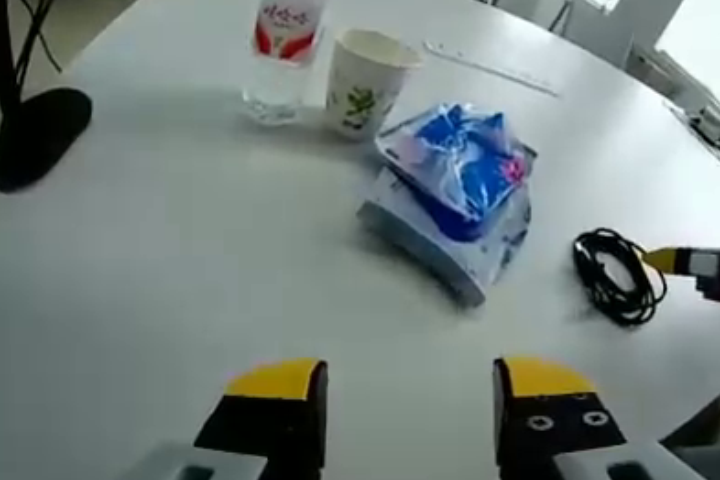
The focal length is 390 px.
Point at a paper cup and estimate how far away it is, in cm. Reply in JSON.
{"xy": [372, 66], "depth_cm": 27.8}
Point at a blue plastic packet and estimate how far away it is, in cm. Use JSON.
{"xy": [479, 178], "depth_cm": 33.2}
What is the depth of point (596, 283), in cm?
30.0
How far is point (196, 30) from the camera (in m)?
0.372
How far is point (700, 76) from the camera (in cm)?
216.2
